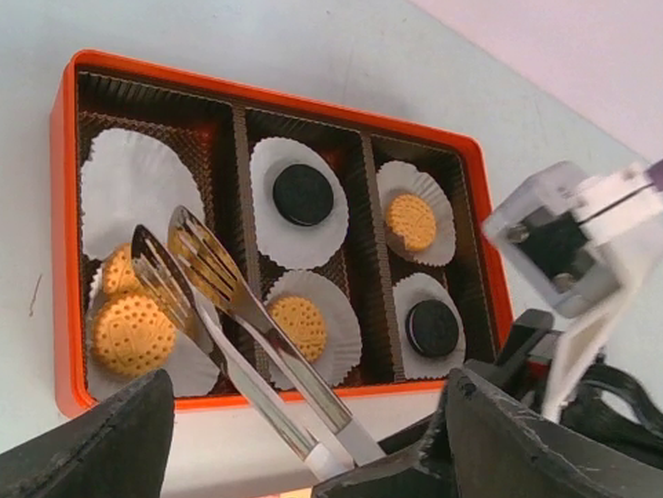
> I'm aiming for the orange box seen at (292, 108): left or right from here?
left
> Looking down the gripper's axis, how far ahead of the tips is the orange box seen at (292, 108) (cm)?
28.3
> How much distance separates the camera from the golden cookie seen at (297, 315) (cm)?
40.9
> Q: lateral offset of the golden cookie seen at (297, 315) from the end effector's fingertips. [cm] Positive means right.
-1.0
